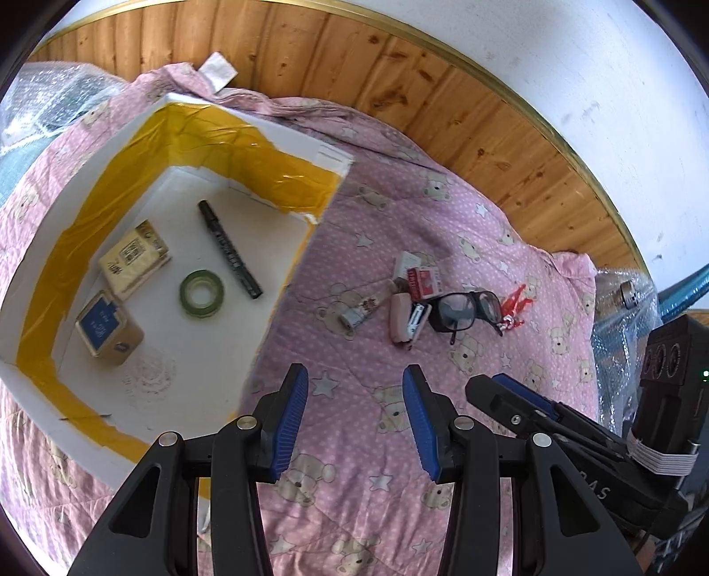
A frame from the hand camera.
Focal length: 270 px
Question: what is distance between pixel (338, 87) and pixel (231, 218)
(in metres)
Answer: Close to 0.263 metres.

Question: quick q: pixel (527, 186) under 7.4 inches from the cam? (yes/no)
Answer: No.

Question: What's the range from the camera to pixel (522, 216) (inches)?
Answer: That's 18.2 inches.

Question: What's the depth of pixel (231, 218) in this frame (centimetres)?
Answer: About 28.7 centimetres.

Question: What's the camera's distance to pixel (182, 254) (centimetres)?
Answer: Its depth is about 25.1 centimetres.

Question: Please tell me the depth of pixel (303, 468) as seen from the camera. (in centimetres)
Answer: About 22.8 centimetres from the camera.

